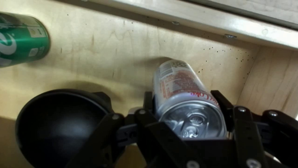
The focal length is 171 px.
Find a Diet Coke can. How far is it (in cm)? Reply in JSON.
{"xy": [183, 81], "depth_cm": 14.9}
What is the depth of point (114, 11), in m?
0.21
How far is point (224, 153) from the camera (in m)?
0.09
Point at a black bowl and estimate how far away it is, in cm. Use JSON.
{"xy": [53, 116], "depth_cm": 21.4}
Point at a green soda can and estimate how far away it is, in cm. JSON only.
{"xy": [24, 40], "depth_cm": 17.5}
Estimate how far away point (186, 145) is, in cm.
8.1
